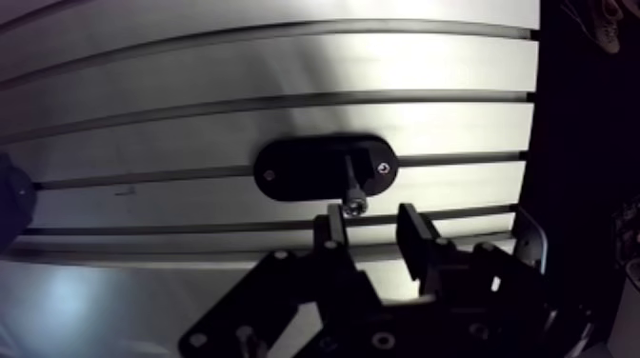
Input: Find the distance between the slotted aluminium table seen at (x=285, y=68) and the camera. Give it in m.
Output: The camera is 0.237 metres from the slotted aluminium table seen at (x=285, y=68).
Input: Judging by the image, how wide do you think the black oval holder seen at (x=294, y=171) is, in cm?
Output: roughly 4.6 centimetres
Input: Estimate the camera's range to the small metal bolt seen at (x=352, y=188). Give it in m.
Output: It's 0.231 metres away.
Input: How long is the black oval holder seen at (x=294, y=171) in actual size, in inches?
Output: Around 4.1 inches long.
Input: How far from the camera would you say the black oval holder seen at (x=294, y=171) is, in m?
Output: It's about 0.257 metres away.
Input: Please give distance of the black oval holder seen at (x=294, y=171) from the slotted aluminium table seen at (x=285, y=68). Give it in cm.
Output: Approximately 7.2 centimetres.
